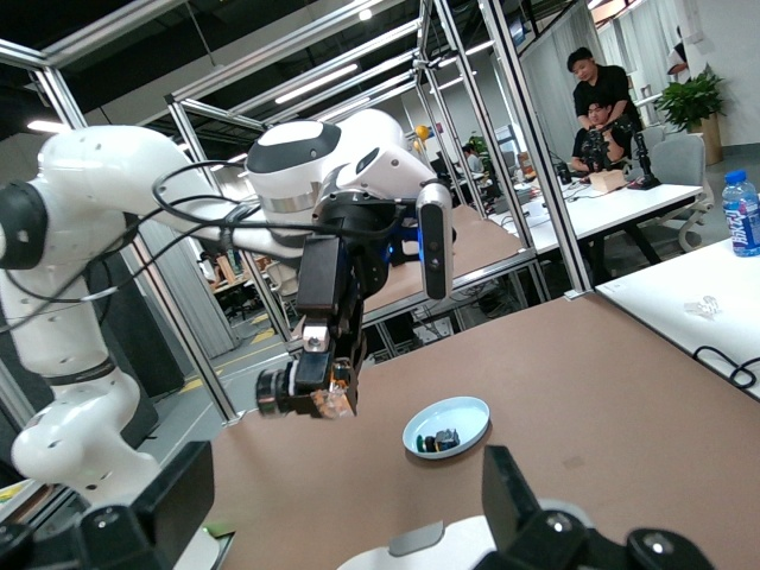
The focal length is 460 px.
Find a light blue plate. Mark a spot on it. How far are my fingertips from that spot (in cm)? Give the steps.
Where the fingertips would meet: at (352, 454), depth ≈ 16.4 cm
Light blue plate: at (466, 415), depth ≈ 93.2 cm
Ahead = object depth - fingertip depth = 93.2 - 16.4 = 76.8 cm
Right of the fingertips ≈ 18.0 cm
Down from the fingertips ≈ 20.0 cm
Straight-line distance = √(ahead² + right² + down²) = √(76.8² + 18.0² + 20.0²) = 81.4 cm
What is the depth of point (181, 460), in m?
0.135
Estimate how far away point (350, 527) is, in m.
0.779
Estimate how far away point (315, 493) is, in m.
0.911
